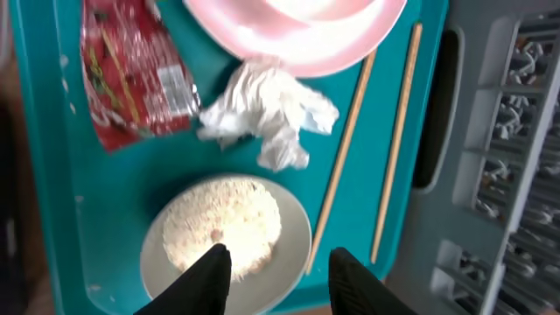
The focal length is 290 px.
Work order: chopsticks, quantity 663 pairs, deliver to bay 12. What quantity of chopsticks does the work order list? 663 pairs
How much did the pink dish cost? Can't tell from the photo
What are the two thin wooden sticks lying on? The teal tray
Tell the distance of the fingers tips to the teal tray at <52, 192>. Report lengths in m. 0.174
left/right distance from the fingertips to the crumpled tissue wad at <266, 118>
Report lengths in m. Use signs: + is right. -0.008
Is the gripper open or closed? The gripper is open, with a gap between its two dark fingertips.
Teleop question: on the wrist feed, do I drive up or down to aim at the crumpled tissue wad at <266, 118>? up
